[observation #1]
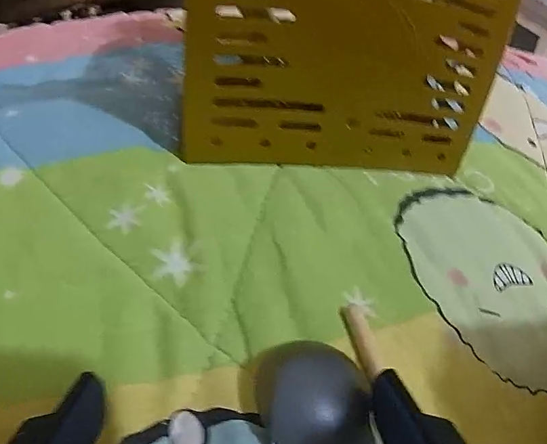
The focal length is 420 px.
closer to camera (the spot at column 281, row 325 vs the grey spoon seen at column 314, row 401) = The grey spoon seen at column 314, row 401.
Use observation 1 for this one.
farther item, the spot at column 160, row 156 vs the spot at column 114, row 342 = The spot at column 160, row 156.
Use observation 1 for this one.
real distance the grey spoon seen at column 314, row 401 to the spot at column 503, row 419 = 0.078 m.
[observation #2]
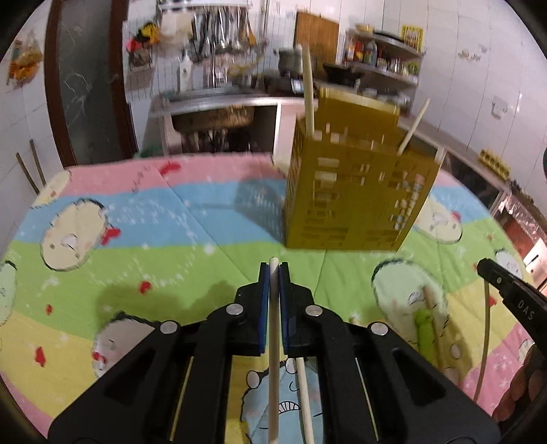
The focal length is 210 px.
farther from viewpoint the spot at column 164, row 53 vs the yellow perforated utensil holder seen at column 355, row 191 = The spot at column 164, row 53.
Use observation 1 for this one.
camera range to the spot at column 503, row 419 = 0.124 m.
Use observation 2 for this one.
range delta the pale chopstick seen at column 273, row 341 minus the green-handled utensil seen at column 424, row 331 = -0.054 m.
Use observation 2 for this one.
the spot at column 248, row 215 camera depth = 0.262 m.
